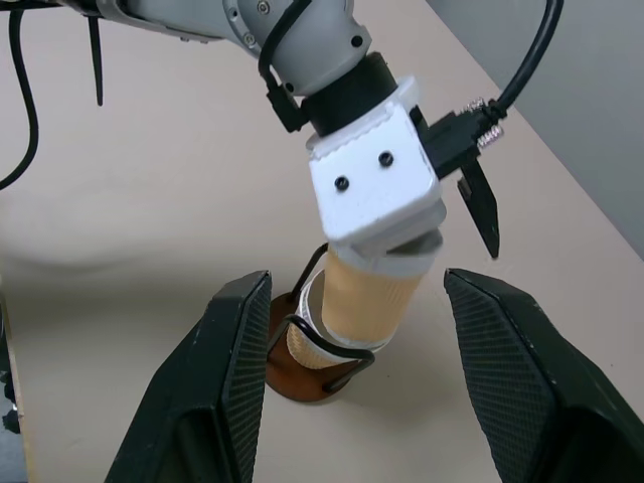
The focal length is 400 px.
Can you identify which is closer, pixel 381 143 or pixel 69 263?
pixel 381 143

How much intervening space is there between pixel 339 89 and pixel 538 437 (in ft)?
0.56

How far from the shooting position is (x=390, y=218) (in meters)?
0.15

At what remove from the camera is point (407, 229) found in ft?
0.55

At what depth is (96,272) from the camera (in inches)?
14.42

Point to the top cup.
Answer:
[366, 296]

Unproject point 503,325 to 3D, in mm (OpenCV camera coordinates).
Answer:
(34, 15, 73)

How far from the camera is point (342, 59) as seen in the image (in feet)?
0.62

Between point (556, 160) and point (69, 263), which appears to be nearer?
point (69, 263)

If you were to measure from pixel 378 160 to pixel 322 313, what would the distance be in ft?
0.44

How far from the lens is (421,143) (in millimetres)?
152

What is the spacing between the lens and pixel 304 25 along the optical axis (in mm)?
183

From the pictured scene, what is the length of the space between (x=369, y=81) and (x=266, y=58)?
0.171 ft

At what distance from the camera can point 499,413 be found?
0.07m

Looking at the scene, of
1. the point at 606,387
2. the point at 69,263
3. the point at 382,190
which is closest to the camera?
the point at 606,387

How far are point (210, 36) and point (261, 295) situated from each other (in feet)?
0.59

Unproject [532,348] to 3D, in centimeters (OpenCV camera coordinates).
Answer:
(3.6, 1.8, 6.6)

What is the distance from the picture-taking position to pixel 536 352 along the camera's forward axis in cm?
6.6
